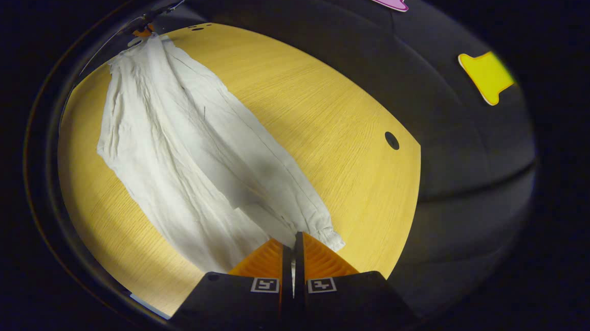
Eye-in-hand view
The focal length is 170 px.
The depth of the trousers located at [177, 149] is 14.8 cm.
The trousers located at [177, 149] and the spot at [158, 103] sit about 9.6 cm from each other.
Between the spot at [162, 134] and the spot at [373, 263], the more distant from the lens is the spot at [373, 263].
